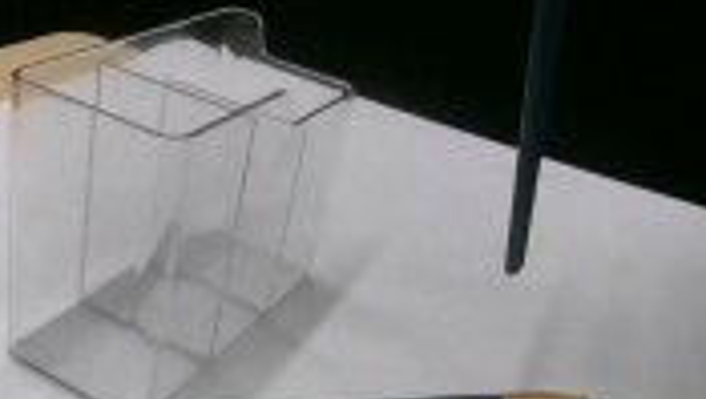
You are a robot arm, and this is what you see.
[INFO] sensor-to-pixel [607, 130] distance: 1.00m
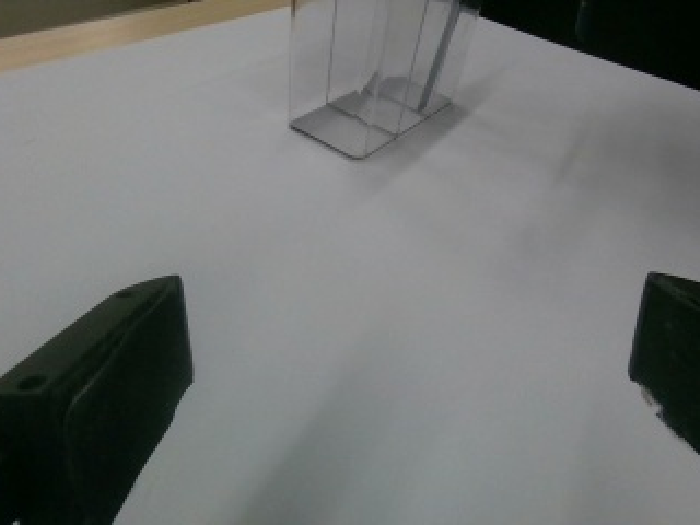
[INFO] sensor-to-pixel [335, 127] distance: 0.28m
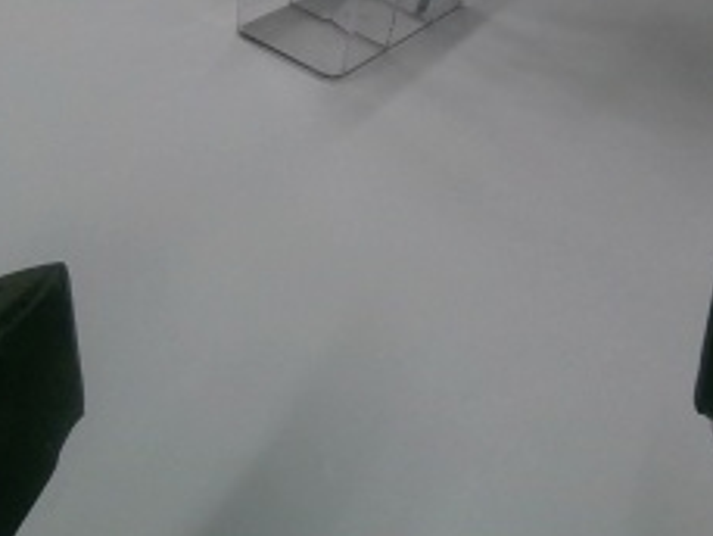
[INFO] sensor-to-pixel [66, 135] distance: 0.24m
